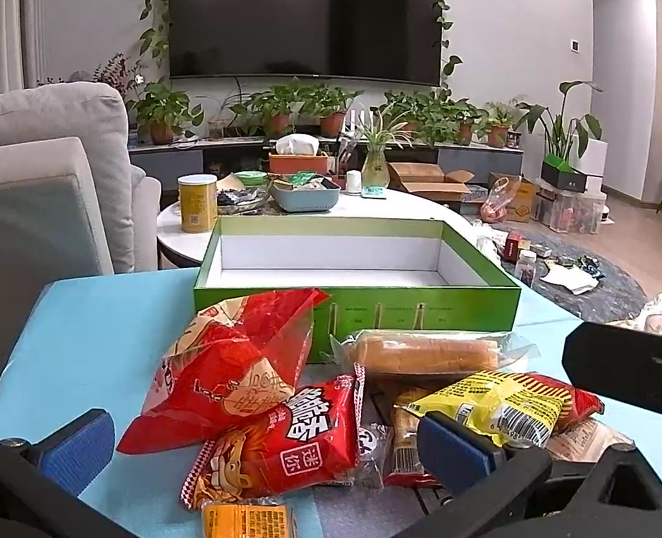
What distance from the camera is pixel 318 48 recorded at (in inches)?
91.79

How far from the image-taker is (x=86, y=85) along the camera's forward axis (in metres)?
0.514

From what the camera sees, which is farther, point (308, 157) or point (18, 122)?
point (308, 157)

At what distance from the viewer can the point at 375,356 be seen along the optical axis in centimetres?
28.8

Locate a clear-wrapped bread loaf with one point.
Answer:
(431, 353)

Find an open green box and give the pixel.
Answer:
(355, 286)

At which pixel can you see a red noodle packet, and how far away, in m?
[279, 447], 0.217 m

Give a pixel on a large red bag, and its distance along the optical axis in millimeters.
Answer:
[229,368], 230 millimeters

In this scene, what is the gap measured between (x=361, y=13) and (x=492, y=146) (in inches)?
42.81

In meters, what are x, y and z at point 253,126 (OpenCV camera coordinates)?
(-0.381, -0.735, 2.331)

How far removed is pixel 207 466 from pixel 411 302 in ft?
0.645

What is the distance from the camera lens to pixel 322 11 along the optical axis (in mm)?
2260

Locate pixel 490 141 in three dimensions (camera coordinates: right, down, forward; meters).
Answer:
(0.978, -0.771, 2.699)

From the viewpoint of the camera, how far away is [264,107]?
2244 millimetres

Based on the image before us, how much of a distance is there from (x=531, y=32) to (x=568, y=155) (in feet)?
2.785

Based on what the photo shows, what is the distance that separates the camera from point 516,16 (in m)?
2.604

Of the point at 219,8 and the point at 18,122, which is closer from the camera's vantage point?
the point at 18,122

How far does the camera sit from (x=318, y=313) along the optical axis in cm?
35.3

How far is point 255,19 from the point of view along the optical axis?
7.146 feet

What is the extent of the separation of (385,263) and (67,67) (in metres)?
2.232

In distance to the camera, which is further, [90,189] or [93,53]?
[93,53]

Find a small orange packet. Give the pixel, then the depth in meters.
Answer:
(249,524), 0.186 meters
